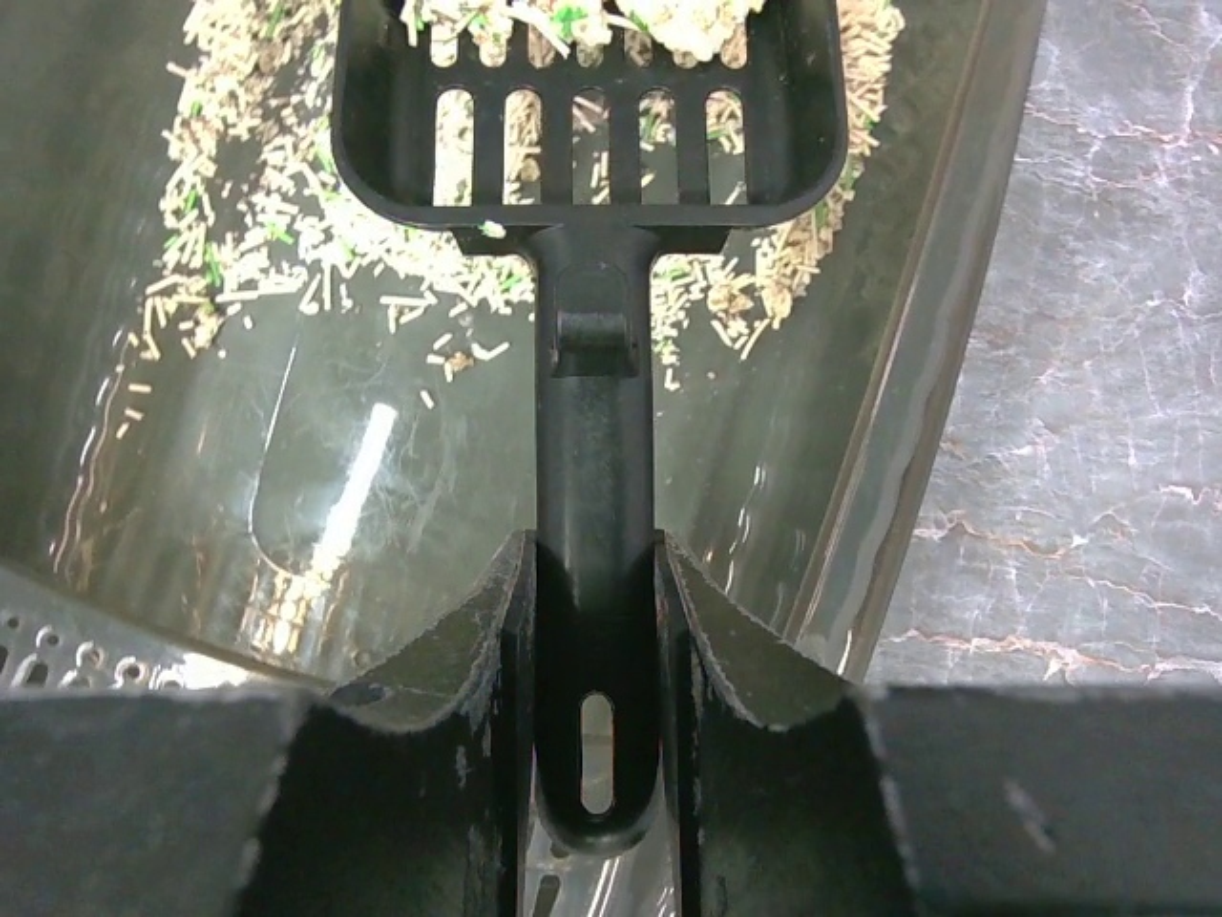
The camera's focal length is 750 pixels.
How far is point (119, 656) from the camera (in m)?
0.176
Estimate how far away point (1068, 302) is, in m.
0.264
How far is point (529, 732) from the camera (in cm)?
11.4
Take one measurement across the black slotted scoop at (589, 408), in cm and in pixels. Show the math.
True size ~ 16.0 cm
Edges: (589, 67), (589, 849)
Apparent size = 849 - 67 = 782 px
